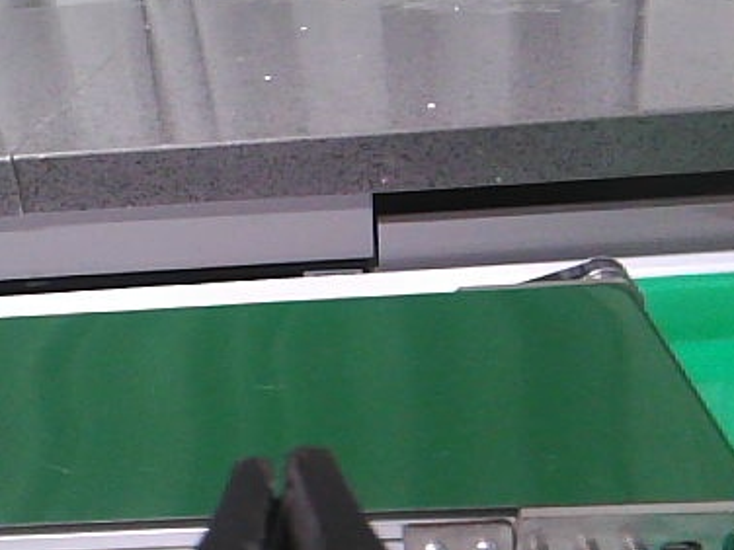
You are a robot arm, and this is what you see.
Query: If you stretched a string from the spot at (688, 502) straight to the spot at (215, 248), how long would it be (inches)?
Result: Approximately 14.7 in.
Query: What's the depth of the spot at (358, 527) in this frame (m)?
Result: Somewhere near 0.094 m.
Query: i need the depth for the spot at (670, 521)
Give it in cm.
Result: 29.2 cm from the camera.
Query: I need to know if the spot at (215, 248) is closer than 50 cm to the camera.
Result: no
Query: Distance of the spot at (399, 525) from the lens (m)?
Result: Around 0.296 m.
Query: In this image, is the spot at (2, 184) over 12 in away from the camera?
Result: yes
